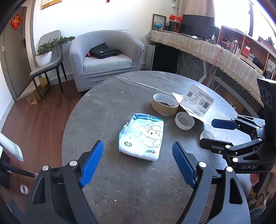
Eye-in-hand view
how far away is the point at (84, 141) from the camera in this shot
(a) 7 centimeters (b) 68 centimeters (c) 15 centimeters (d) 32 centimeters
(c)
If I'm looking through this camera, how far away is the point at (69, 43)?
(a) 47 centimeters (b) 23 centimeters (c) 94 centimeters
(c)
is the grey armchair at pixel (105, 58) behind the brown tape roll at pixel (164, 106) depth-wise
(a) No (b) Yes
(b)
What depth does the camera see the point at (123, 63) at?
(a) 21 centimeters (b) 44 centimeters (c) 10 centimeters (d) 94 centimeters
(d)
Depth check: which is nearer the camera, the round grey marble table at pixel (107, 110) or the cloth-covered counter at pixel (207, 50)?
(a) the cloth-covered counter (b) the round grey marble table
(b)
Could you work out the distance between the cloth-covered counter at pixel (207, 50) and the brown tape roll at pixel (164, 106)?
(a) 29 centimeters (b) 89 centimeters (c) 51 centimeters (d) 157 centimeters
(b)
By what amount is the folded printed paper at pixel (198, 100) deeper than the point at (104, 145)? Round it.
4 centimeters.
